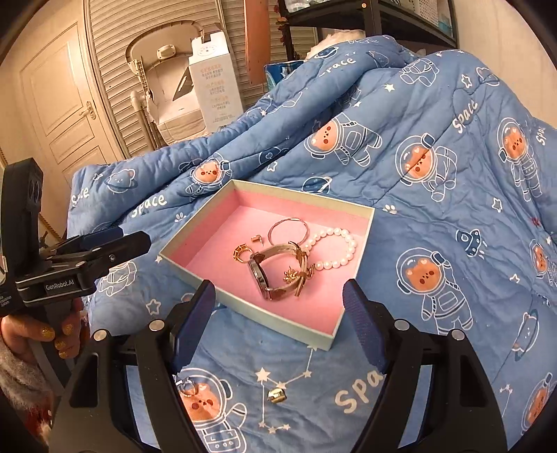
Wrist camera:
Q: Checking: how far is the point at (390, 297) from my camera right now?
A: 188 mm
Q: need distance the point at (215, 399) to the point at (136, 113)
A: 1351 mm
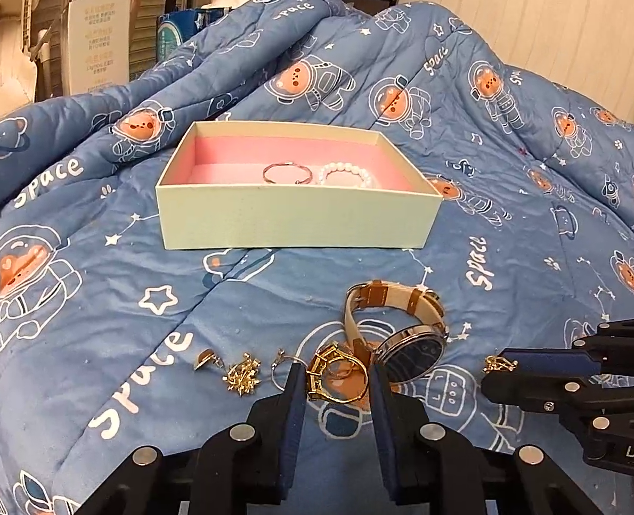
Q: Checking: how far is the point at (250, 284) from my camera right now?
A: 196 mm
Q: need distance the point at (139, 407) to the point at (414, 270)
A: 196 mm
